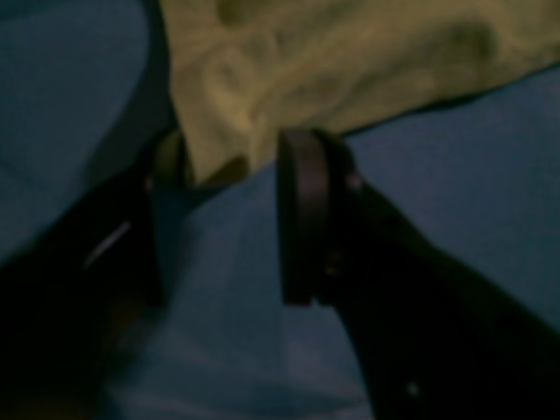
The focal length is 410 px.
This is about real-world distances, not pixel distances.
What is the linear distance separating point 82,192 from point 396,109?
115 mm

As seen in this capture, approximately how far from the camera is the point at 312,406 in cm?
16.8

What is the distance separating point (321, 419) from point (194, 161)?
0.390ft

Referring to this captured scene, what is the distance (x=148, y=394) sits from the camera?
16.2 centimetres

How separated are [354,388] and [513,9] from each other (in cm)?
14.7

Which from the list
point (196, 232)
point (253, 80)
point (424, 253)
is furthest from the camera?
point (196, 232)

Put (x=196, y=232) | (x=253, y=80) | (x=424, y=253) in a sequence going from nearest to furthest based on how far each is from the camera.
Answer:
(x=424, y=253)
(x=253, y=80)
(x=196, y=232)

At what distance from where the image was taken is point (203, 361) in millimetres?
161

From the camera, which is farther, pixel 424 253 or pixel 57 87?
pixel 57 87

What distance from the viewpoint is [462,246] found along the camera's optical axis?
15.8 cm

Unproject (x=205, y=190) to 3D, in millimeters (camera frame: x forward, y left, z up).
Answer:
(146, 28, 7)

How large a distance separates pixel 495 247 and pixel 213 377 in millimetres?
119

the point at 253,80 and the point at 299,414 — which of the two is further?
the point at 299,414

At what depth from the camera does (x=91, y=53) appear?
13.2cm

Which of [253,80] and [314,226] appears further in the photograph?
[253,80]

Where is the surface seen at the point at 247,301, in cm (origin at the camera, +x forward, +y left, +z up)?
(15.7, 1.3, -3.5)

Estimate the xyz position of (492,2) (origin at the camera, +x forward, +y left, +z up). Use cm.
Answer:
(13.5, -6.8, 6.7)

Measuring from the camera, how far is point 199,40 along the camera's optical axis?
12.8 cm

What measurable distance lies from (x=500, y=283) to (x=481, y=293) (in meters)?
0.112

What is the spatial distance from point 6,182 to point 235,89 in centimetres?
9.1

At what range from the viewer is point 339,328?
0.162 metres

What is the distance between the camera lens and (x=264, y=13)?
12.6cm

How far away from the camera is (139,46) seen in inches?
5.24
